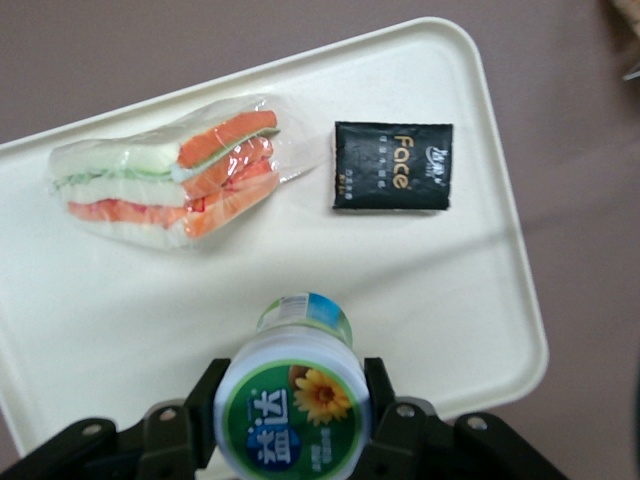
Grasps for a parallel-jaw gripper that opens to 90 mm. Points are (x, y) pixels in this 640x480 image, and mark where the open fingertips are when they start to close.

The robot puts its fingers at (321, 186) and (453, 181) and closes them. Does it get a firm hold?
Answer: Yes

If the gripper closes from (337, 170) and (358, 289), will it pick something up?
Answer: No

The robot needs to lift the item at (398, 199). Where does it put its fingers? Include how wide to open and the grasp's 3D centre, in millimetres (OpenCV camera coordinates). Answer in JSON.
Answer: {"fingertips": [[386, 224], [388, 111]], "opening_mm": 74, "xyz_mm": [42, -48, 255]}

